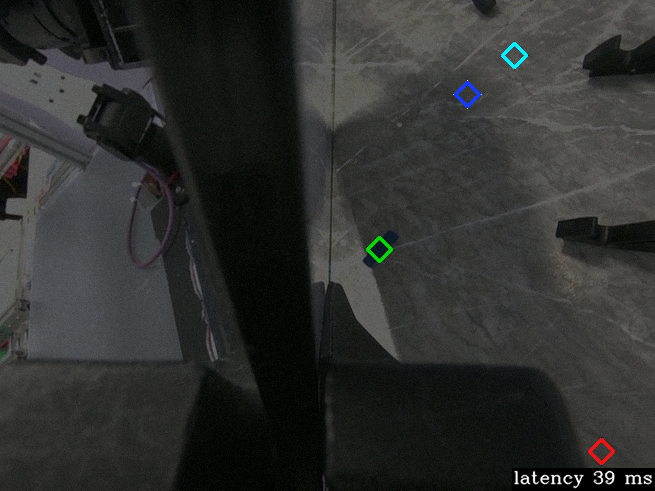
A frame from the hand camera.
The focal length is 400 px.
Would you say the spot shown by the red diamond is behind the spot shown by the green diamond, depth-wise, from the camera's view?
No.
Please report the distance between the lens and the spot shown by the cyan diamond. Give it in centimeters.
38.6 centimeters.
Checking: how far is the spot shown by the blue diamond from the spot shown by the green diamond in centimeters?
17.9 centimeters.
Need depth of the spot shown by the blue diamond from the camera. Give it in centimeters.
40.0 centimeters.
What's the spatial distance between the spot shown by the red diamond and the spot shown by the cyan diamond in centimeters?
34.1 centimeters.
